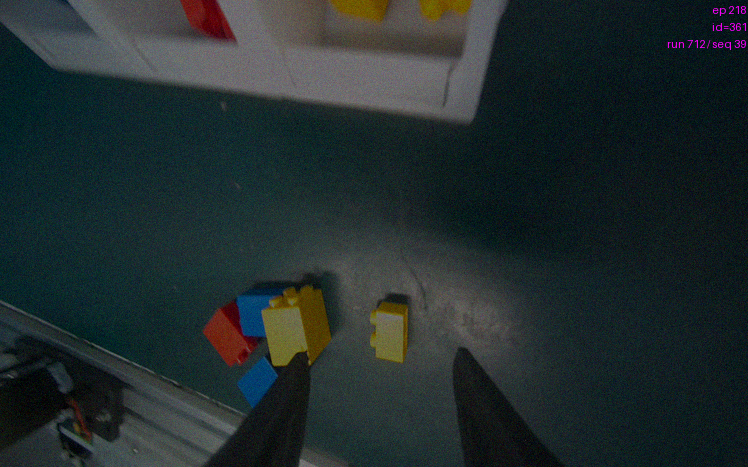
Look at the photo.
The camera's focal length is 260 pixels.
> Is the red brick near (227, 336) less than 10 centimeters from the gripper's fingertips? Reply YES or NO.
NO
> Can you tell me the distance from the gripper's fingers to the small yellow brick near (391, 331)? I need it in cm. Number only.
8.5
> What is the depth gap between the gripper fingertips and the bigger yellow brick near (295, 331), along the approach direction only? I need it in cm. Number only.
6.7
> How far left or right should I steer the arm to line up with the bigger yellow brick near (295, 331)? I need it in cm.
left 5.3
